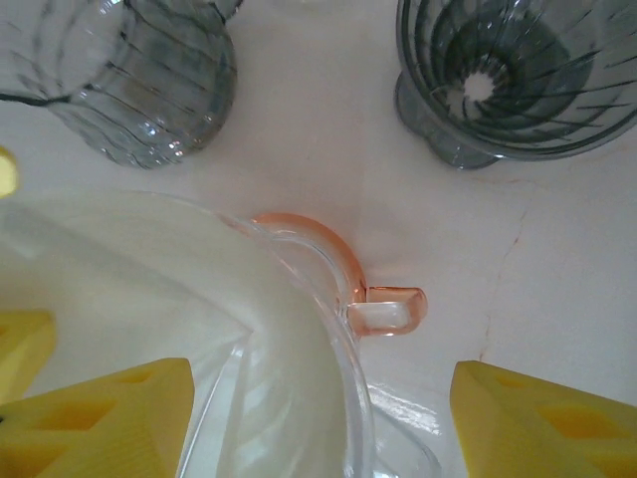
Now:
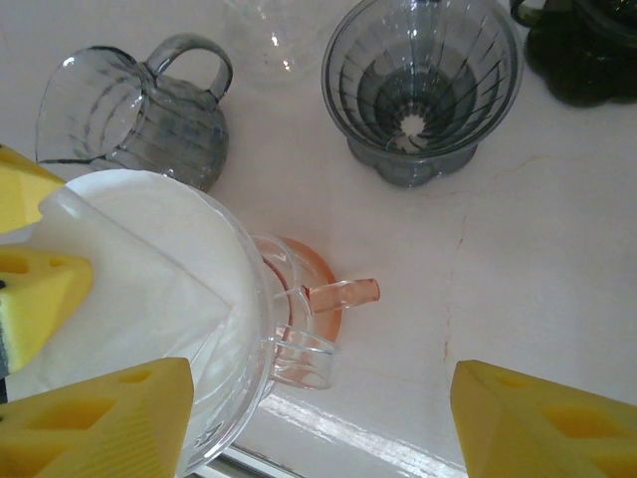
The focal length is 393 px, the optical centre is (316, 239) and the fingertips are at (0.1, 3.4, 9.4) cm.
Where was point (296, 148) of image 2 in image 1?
[324, 97]
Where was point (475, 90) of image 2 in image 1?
[586, 60]
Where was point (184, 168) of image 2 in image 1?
[179, 116]
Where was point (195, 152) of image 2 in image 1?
[194, 95]
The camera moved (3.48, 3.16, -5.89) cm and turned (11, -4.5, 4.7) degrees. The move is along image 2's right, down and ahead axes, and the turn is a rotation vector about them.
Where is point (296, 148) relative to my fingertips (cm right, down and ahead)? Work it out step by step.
In image 1: (324, 97)
Lens distortion: small
Without the rotation = (324, 97) rotated by (-11, 4.5, -4.7) degrees = (346, 176)
Disparity in x = 346 - 296 = 50 px
Pixels from centre = 346 - 316 = 30 px
Depth = (focal length * move right - pixels from centre * move ahead) / disparity = (393 * 3.48 - 30 * (-5.89)) / 50 = (1367.64 - (-176.7)) / 50 = 1544.34 / 50 = 30.9 cm
Right of the camera = (x - centre x) * depth / focal length = (296 - 316) * 30.9 / 393 = -1.6 cm
Down from the camera = (y - centre y) * depth / focal length = (148 - 239) * 30.9 / 393 = -7.2 cm
Offset = (right, down, depth) - fingertips = (-1.6, -7.2, 30.9) - (0.1, 3.4, 9.4) = (-1.7, -10.6, 21.5) cm
Is that point where the fingertips would close? no
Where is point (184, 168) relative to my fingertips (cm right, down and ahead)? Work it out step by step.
In image 1: (179, 116)
Lens distortion: small
Without the rotation = (179, 116) rotated by (-11, 4.5, -4.7) degrees = (211, 206)
Disparity in y = 206 - 168 = 38 px
Pixels from centre = 206 - 239 = -33 px
Depth = (focal length * move down - pixels from centre * move ahead) / disparity = (393 * 3.16 - (-33) * (-5.89)) / 38 = (1241.88 - 194.37) / 38 = 1047.51 / 38 = 27.6 cm
Right of the camera = (x - centre x) * depth / focal length = (184 - 316) * 27.6 / 393 = -9.3 cm
Down from the camera = (y - centre y) * depth / focal length = (168 - 239) * 27.6 / 393 = -5.0 cm
Offset = (right, down, depth) - fingertips = (-9.3, -5.0, 27.6) - (0.1, 3.4, 9.4) = (-9.4, -8.4, 18.2) cm
Is that point where the fingertips would close? no
